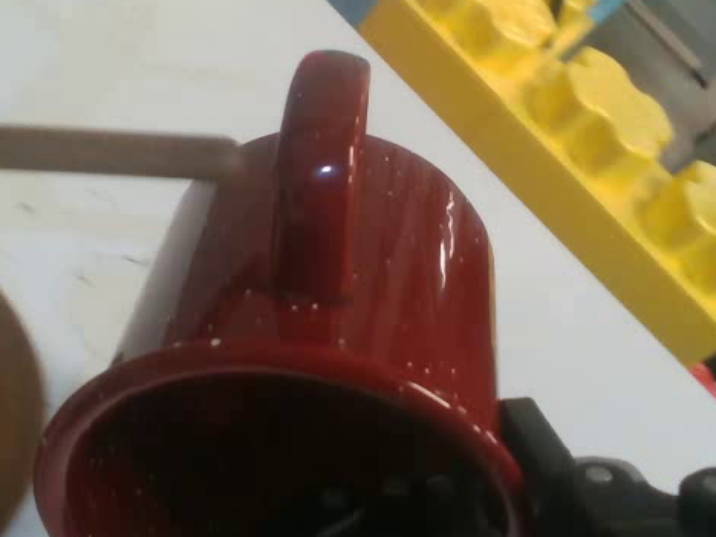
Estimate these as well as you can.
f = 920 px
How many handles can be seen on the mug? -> Just one
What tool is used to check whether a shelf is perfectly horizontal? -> A spirit level
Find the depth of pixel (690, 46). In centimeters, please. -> 285.9 cm.
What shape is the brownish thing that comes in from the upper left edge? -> It is long, thin and straight, like a stick.
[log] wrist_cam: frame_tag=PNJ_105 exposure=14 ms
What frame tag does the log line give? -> The frame tag is PNJ_105.
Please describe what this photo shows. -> A shiny dark red mug lies in the middle of a white, slightly marked surface, with a brownish stick reaching in from the left. A bright yellow piece with raised, rounded bumps runs along the upper right. Dark gripper parts show at the bottom right, and part of a brown curved object is at the left edge.
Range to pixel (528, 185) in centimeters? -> 89.2 cm.
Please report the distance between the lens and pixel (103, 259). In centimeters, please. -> 37.7 cm.
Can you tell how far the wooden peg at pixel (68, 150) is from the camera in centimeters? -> 19.0 cm.
